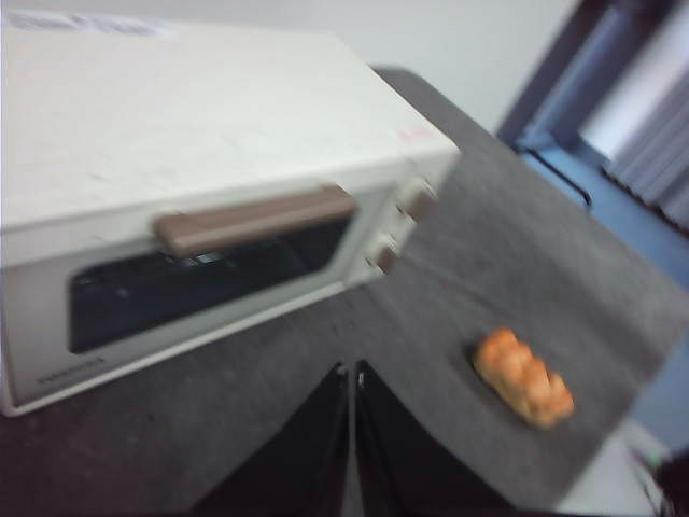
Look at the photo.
Give me the depth of the point at <2, 182>. In cm, please. Spell it out.
twenty-three centimetres
Give me the depth of the point at <504, 167>. In cm, please. Spell it out.
ninety-five centimetres
Give me the depth of the point at <92, 138>. In cm, please. Spell it out.
twenty-seven centimetres
Give me the depth of the point at <373, 231>. In cm, please. Spell it out.
forty-seven centimetres
Give me the depth of the point at <224, 379>. In cm, please. Spell it out.
forty-three centimetres
